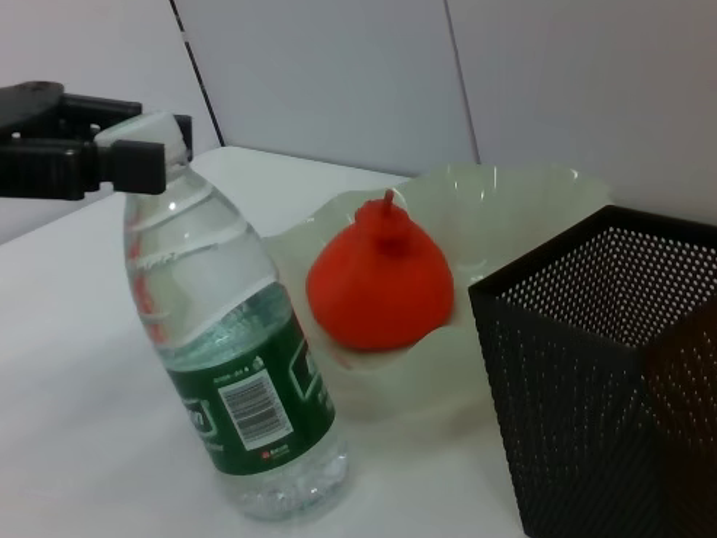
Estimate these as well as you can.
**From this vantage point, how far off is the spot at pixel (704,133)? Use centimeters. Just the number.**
50.0

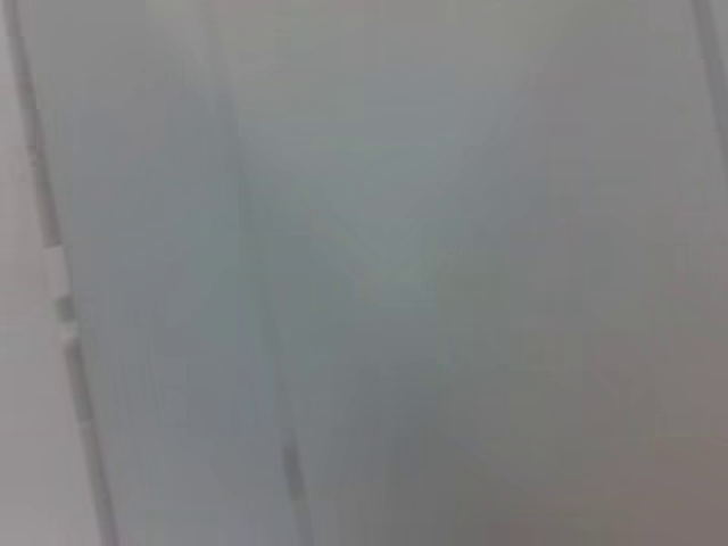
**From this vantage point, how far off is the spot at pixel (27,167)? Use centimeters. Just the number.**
89.0

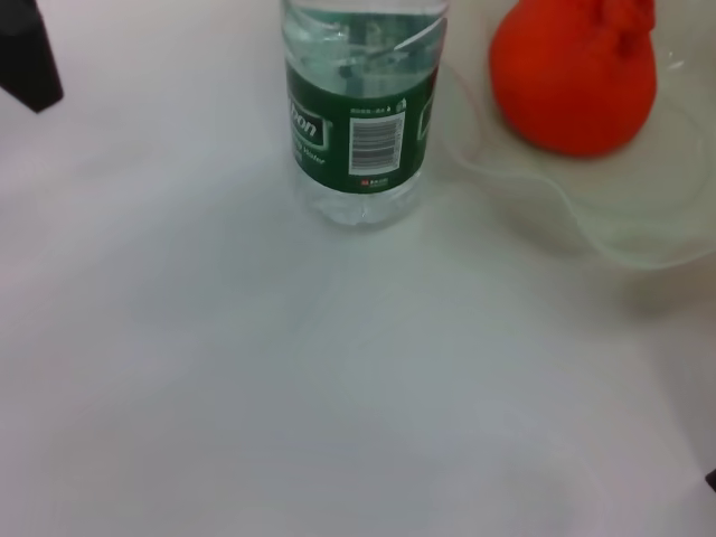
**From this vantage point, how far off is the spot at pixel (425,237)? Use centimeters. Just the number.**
31.2

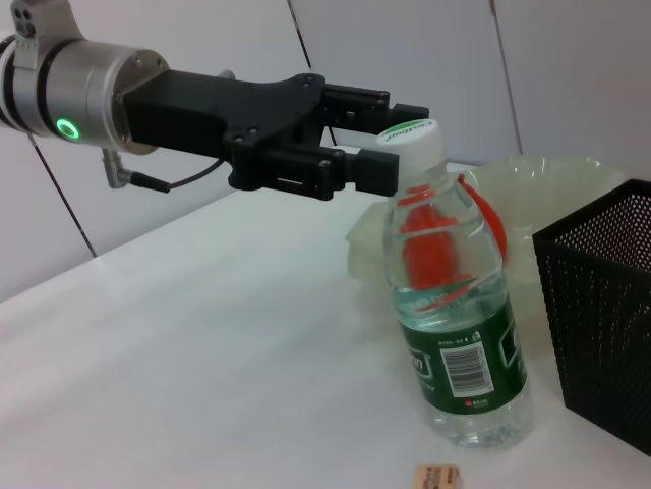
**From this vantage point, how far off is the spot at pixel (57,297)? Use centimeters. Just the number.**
76.3

